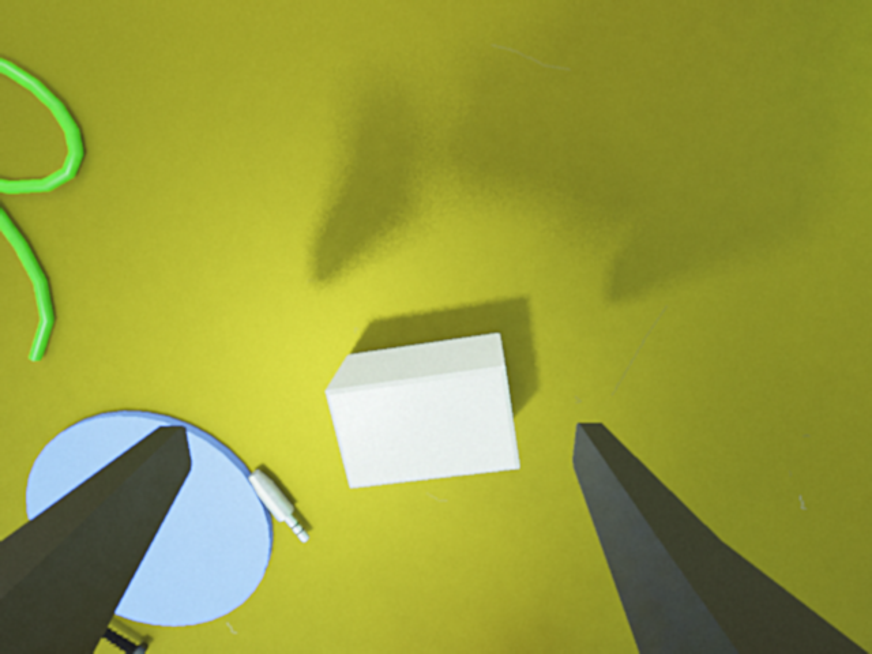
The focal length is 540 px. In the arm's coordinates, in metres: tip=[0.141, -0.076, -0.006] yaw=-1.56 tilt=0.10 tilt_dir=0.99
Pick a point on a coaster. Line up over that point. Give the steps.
Coaster: at (198, 532)
Spot straight below the gripper: (399, 390)
Offset right in the picture ≈ -0.088 m
Offset up in the picture ≈ -0.080 m
Picture right, in the arm's axes = (cos(yaw), sin(yaw)) = (cos(-1.56), sin(-1.56)) = (0.011, -1.000)
Picture up, in the arm's axes = (-sin(yaw), cos(yaw)) = (1.000, 0.011)
Move = offset right × picture right + offset up × picture up = -0.088 × (0.011, -1.000) + (-0.080) × (1.000, 0.011) = (-0.081, 0.087) m
New position = tip + move = (0.141, -0.076) + (-0.081, 0.087) = (0.060, 0.011) m
Distance to move = √((-0.081)² + 0.087²) = 0.119 m
Already lined up (within 0.02 m)? 0.119 ≥ 0.02, so no
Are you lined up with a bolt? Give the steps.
Bolt: at (124, 642)
Spot straight below the gripper: (399, 390)
Offset right in the picture ≈ -0.129 m
Offset up in the picture ≈ -0.141 m
Picture right, in the arm's axes = (cos(yaw), sin(yaw)) = (cos(-1.56), sin(-1.56)) = (0.011, -1.000)
Picture up, in the arm's axes = (-sin(yaw), cos(yaw)) = (1.000, 0.011)
Move = offset right × picture right + offset up × picture up = -0.129 × (0.011, -1.000) + (-0.141) × (1.000, 0.011) = (-0.142, 0.127) m
New position = tip + move = (0.141, -0.076) + (-0.142, 0.127) = (-0.001, 0.051) m
Distance to move = √((-0.142)² + 0.127²) = 0.191 m
Lined up (within 0.02 m)? 0.191 ≥ 0.02, so no
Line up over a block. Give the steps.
Block: at (424, 412)
Spot straight below the gripper: (399, 390)
Offset right in the picture ≈ 0.008 m
Offset up in the picture ≈ -0.007 m
Picture right, in the arm's axes = (cos(yaw), sin(yaw)) = (cos(-1.56), sin(-1.56)) = (0.011, -1.000)
Picture up, in the arm's axes = (-sin(yaw), cos(yaw)) = (1.000, 0.011)
Move = offset right × picture right + offset up × picture up = 0.008 × (0.011, -1.000) + (-0.007) × (1.000, 0.011) = (-0.007, -0.008) m
New position = tip + move = (0.141, -0.076) + (-0.007, -0.008) = (0.134, -0.084) m
Distance to move = √((-0.007)² + (-0.008)²) = 0.011 m
Already lined up (within 0.02 m)? 0.011 < 0.02, so yes
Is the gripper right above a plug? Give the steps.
Plug: at (277, 502)
Spot straight below the gripper: (399, 390)
Offset right in the picture ≈ -0.053 m
Offset up in the picture ≈ -0.062 m
Picture right, in the arm's axes = (cos(yaw), sin(yaw)) = (cos(-1.56), sin(-1.56)) = (0.011, -1.000)
Picture up, in the arm's axes = (-sin(yaw), cos(yaw)) = (1.000, 0.011)
Move = offset right × picture right + offset up × picture up = -0.053 × (0.011, -1.000) + (-0.062) × (1.000, 0.011) = (-0.063, 0.052) m
New position = tip + move = (0.141, -0.076) + (-0.063, 0.052) = (0.078, -0.024) m
Distance to move = √((-0.063)² + 0.052²) = 0.082 m
Lined up (within 0.02 m)? 0.082 ≥ 0.02, so no
